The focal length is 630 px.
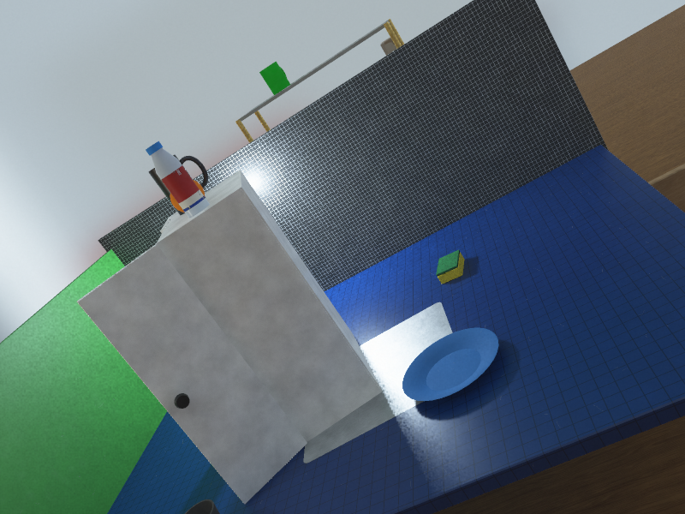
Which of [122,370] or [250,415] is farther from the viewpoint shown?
[122,370]

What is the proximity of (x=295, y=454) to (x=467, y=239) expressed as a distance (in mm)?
776

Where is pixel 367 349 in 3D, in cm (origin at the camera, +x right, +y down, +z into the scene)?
(6.0, 21.9, 150.5)

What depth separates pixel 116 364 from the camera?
71.74 inches

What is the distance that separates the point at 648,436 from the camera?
63.35 inches

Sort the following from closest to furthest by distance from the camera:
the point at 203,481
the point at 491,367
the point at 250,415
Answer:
the point at 491,367, the point at 250,415, the point at 203,481

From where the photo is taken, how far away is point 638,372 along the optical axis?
3.053ft

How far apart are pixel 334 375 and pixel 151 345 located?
0.363m

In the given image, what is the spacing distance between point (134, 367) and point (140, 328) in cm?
6.9

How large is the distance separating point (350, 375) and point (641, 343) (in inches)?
21.58

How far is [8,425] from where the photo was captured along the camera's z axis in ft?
4.663

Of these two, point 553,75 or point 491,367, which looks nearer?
point 491,367

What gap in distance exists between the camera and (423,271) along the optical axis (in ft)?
5.647

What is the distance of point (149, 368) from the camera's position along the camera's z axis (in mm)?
1140

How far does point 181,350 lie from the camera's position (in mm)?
1168

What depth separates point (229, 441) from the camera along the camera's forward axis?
3.965ft

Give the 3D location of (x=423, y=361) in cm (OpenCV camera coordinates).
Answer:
(16.4, 21.1, 128.1)
